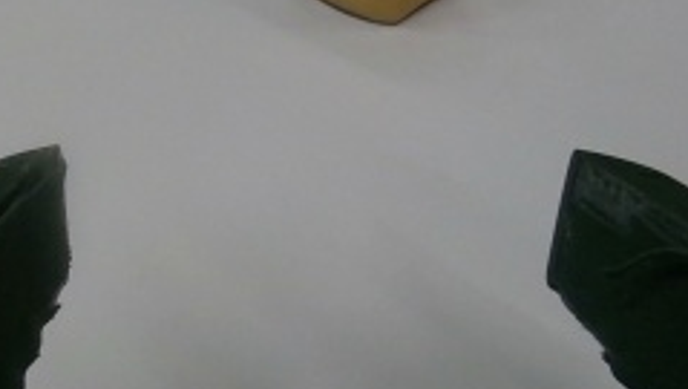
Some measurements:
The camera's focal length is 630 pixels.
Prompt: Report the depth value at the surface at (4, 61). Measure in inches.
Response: 10.6 inches

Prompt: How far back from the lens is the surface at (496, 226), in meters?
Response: 0.221 meters

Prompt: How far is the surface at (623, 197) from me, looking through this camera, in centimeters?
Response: 8.7 centimeters

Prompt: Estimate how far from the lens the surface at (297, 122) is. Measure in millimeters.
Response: 250 millimeters

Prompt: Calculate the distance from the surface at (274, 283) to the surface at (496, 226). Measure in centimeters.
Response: 7.7 centimeters

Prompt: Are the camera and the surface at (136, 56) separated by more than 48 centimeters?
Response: nope

